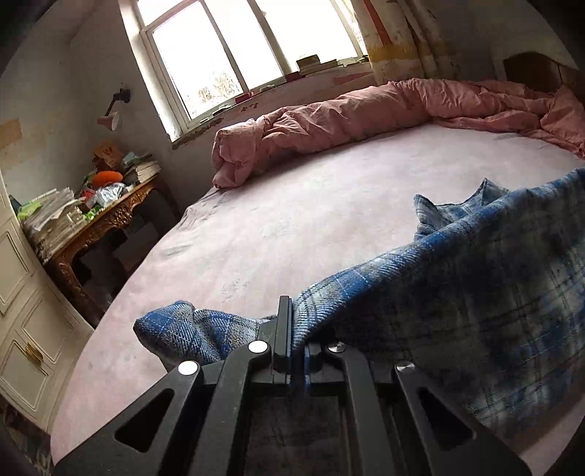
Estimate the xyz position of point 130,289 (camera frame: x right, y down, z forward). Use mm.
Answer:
(-416, 116, 461)

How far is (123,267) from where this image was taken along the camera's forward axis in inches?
44.91

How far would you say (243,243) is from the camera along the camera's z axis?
425mm

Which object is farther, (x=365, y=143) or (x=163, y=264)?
(x=365, y=143)

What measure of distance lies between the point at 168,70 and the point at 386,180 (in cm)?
157.5

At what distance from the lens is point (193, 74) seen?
3.435 feet

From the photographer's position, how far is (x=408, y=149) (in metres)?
0.542

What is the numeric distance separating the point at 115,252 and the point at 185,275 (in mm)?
1104

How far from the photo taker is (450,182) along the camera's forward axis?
0.335m

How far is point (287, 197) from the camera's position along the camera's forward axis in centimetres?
54.1

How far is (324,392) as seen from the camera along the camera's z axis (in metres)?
0.064

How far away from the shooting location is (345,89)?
0.935 m

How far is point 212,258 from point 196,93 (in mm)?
1324

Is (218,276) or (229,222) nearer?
(218,276)

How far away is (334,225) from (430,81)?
87.2 centimetres

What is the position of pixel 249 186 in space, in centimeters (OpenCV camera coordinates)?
(-15.2, -20.9, 78.0)

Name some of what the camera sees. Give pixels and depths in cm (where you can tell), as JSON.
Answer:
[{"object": "window", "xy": [234, 48]}, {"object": "crumpled pink quilt", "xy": [366, 110], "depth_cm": 72.6}, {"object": "carved wooden counter", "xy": [110, 220], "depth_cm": 80.5}, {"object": "blue plaid shirt", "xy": [475, 311]}, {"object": "pale pink bed", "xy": [329, 220], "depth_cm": 38.2}]

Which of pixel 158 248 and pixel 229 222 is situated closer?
pixel 229 222
